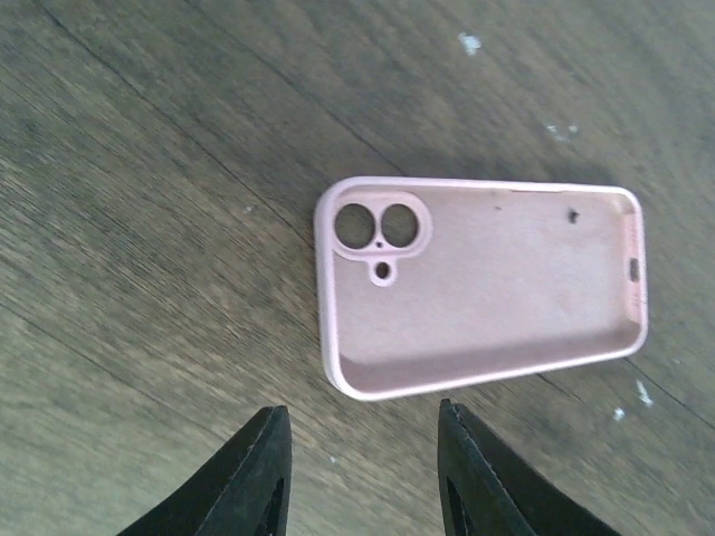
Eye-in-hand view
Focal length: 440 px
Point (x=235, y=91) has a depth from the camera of 5.7 in.
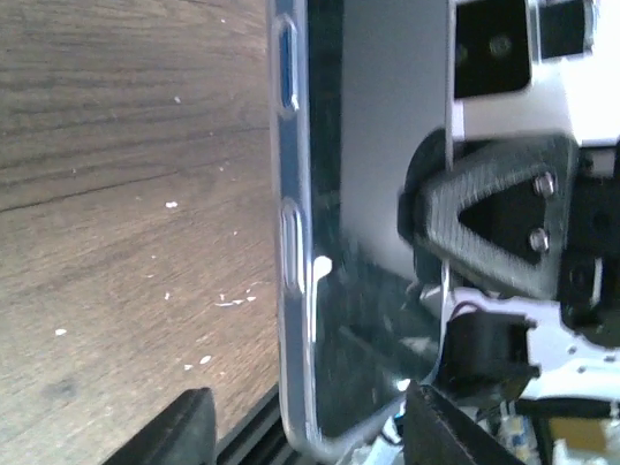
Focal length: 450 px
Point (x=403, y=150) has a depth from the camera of 5.1 in.
